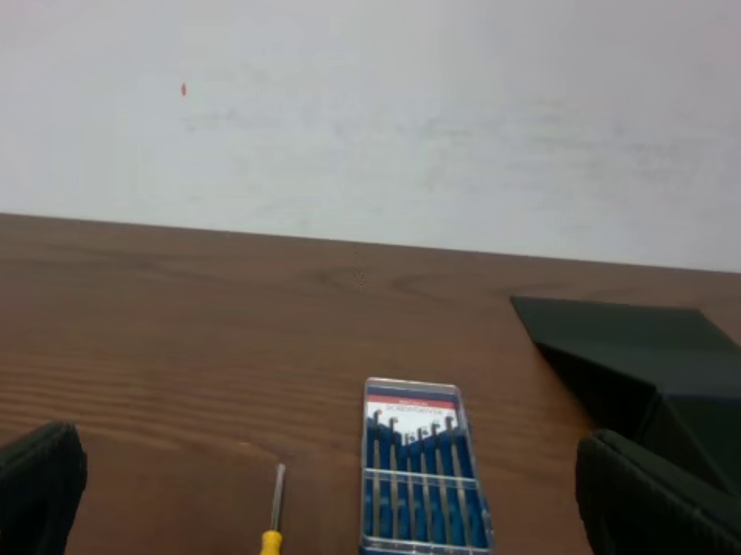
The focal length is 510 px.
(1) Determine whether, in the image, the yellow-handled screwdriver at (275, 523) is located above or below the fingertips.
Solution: The yellow-handled screwdriver at (275, 523) appears below the fingertips in the image.
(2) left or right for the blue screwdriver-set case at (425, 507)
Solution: I'd say right.
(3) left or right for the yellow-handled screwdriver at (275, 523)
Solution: I'd say left.
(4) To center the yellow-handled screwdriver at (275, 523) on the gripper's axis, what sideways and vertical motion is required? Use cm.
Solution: It's 3.2 cm left and 17.6 cm down.
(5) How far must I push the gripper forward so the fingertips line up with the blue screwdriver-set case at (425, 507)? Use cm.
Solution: I'd say 12.5 cm.
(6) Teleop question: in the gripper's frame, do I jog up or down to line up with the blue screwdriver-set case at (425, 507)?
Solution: Shift down.
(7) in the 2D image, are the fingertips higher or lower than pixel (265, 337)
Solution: In the 2D image, the fingertips appear lower than pixel (265, 337).
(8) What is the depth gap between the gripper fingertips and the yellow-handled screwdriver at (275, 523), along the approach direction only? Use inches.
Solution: 4.8 in in the pointing direction.
